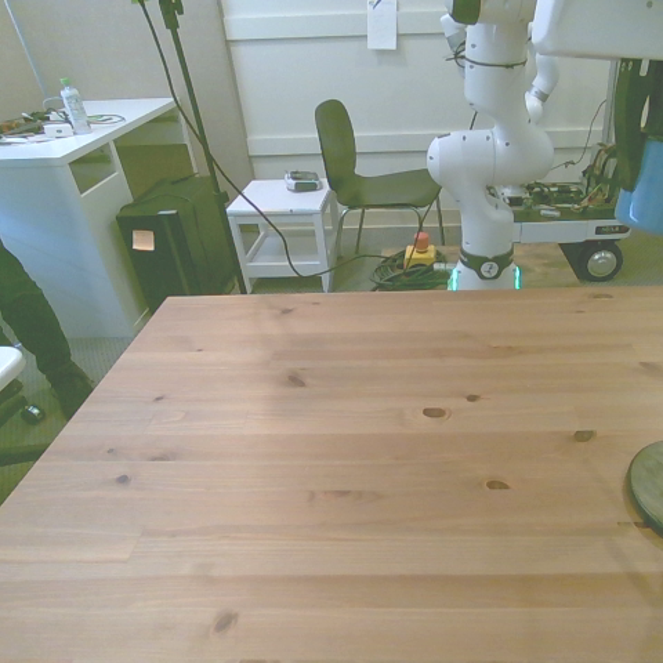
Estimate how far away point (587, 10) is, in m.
0.396
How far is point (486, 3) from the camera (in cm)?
78.9
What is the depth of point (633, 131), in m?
0.439
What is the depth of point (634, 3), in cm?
39.7
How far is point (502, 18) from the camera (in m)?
0.820
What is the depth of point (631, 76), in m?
0.423
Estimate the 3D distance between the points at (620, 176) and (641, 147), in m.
0.029
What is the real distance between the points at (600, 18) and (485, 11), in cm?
47.3
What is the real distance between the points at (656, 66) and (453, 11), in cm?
49.6
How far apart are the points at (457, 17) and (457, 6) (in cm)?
2.2
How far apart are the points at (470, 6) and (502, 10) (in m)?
0.050
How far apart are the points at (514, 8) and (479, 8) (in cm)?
5.2
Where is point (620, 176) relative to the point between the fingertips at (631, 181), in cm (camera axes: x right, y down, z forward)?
-1.0, -0.5, 0.0
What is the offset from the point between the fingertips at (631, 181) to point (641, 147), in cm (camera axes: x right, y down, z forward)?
-0.1, -2.3, -2.2
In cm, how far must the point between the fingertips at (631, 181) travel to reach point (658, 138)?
3.9
